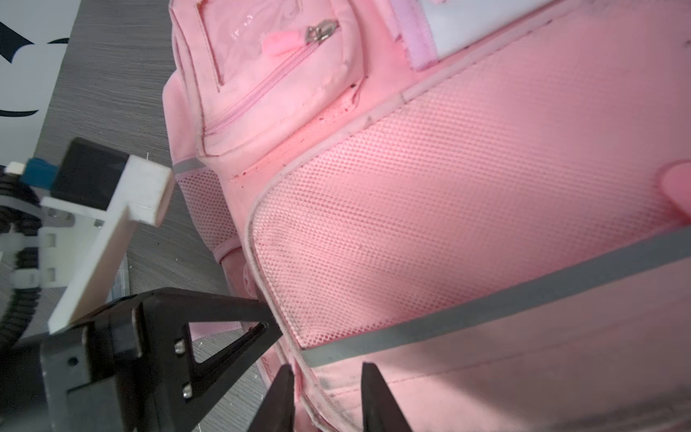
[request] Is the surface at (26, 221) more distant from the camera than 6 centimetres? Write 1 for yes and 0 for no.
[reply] 1
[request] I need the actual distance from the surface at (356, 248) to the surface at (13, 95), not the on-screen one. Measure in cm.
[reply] 60.4 centimetres.
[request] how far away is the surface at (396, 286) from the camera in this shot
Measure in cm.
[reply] 12.9 centimetres.
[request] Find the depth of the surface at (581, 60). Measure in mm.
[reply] 108 millimetres.
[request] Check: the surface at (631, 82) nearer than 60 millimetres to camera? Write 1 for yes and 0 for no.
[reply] 0
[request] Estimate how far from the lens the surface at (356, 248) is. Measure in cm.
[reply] 13.1 centimetres.
